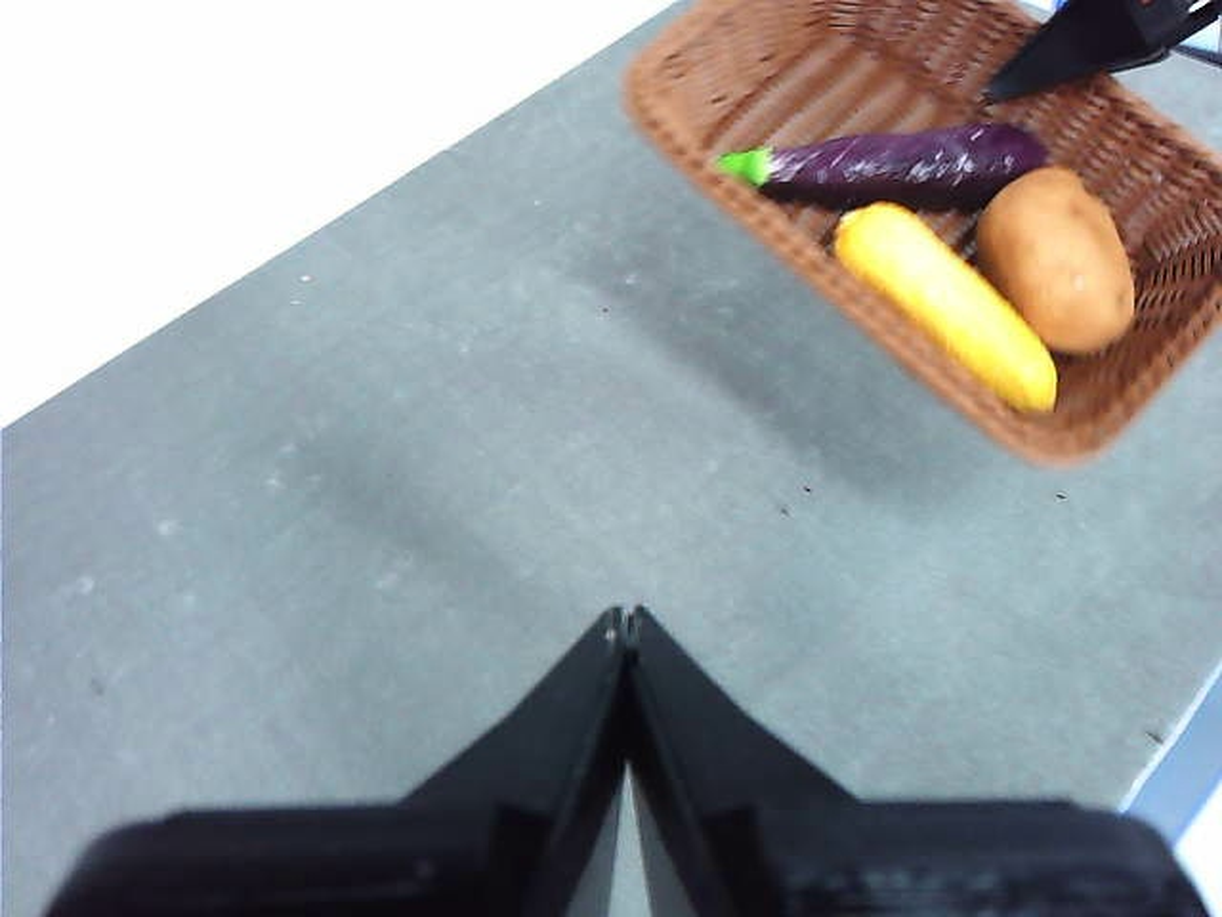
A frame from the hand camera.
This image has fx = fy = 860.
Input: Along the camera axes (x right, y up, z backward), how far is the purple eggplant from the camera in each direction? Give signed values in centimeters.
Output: 14.6, 15.7, -46.6
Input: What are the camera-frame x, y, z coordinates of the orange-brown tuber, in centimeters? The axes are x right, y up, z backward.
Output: 20.9, 9.8, -42.5
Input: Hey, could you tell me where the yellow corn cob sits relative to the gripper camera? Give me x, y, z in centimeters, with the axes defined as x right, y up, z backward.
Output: 15.6, 7.4, -42.4
